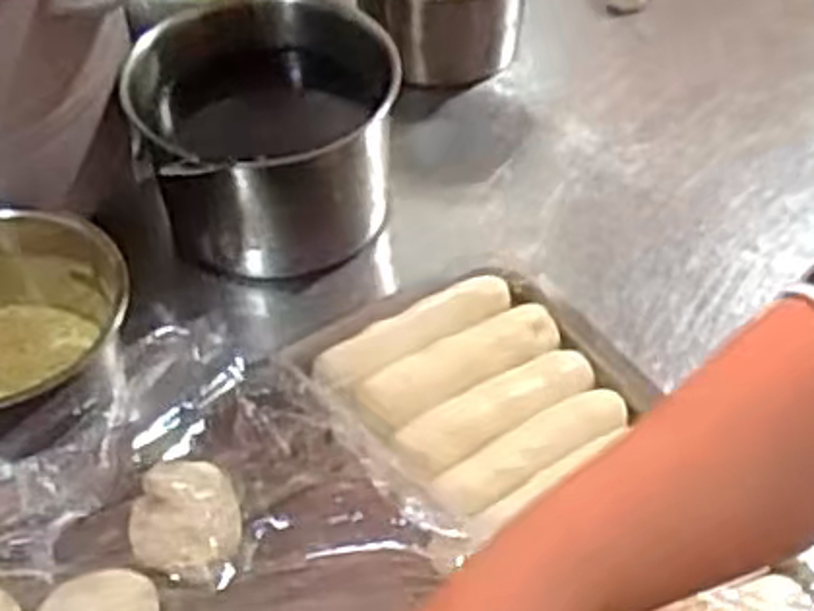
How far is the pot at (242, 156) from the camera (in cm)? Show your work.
Endpoints: (261, 0), (261, 283)
True size ≈ 17.1 cm
Apparent size = 283 - 0 = 283 px
Focal length ≈ 1180 px
Distance = focal length · true size / apparent size = 1180 · 17.1 / 283 = 71.3 cm
